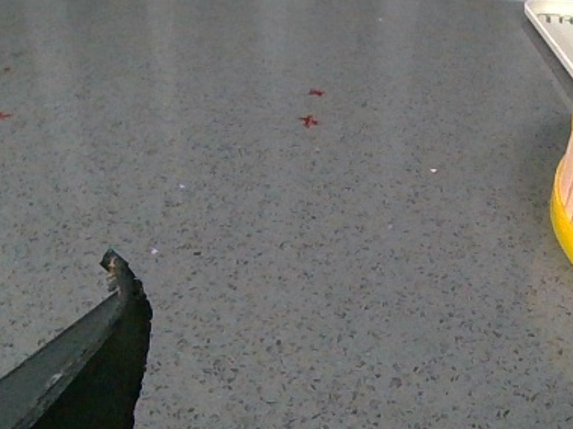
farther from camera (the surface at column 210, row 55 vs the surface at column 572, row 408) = the surface at column 210, row 55
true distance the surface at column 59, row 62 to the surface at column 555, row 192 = 40.3 cm
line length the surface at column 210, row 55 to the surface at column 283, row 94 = 10.6 cm
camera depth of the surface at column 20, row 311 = 27.1 cm
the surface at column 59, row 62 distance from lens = 51.1 cm
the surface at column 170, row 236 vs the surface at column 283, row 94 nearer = the surface at column 170, row 236
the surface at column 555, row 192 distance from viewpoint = 31.6 cm
